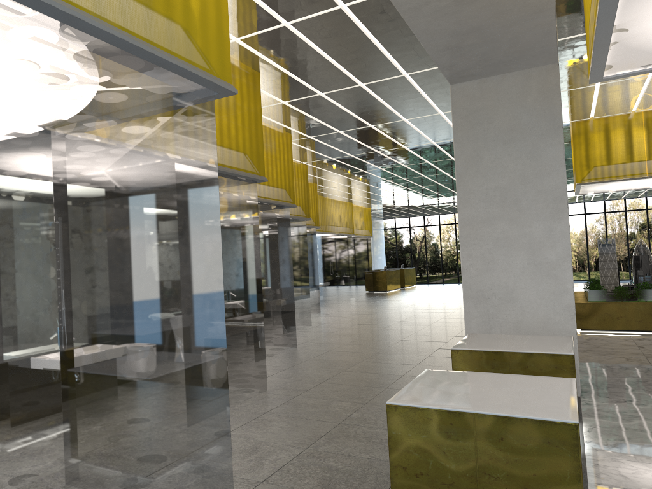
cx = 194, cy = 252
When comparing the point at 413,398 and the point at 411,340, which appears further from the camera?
the point at 411,340

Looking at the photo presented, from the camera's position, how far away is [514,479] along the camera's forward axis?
3911 millimetres

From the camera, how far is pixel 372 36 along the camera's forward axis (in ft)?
29.1

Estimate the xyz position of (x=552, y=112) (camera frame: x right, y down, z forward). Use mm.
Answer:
(5837, -2279, 8821)

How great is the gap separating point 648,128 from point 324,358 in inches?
417

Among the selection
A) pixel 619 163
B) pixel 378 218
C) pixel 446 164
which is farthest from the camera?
pixel 378 218

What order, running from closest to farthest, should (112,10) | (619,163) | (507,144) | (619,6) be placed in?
(112,10) → (619,6) → (507,144) → (619,163)

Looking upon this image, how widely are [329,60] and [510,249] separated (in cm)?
449

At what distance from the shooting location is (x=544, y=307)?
29.2 ft

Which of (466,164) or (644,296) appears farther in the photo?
(644,296)

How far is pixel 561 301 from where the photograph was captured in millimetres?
8767

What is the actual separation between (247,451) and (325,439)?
111 cm

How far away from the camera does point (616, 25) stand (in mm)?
4461

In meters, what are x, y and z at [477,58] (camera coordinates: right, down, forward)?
(4.43, -3.02, 8.45)

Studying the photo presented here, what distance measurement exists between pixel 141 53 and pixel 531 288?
8112 mm

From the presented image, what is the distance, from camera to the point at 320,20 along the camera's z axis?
26.4 ft

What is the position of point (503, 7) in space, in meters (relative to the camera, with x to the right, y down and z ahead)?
(3.86, -3.04, 6.74)

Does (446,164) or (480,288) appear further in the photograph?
(446,164)

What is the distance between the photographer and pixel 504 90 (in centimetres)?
921

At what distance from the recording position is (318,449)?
6707 millimetres

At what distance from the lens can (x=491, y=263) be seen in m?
9.33

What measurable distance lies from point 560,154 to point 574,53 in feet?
8.36

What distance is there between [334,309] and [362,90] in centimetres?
1615
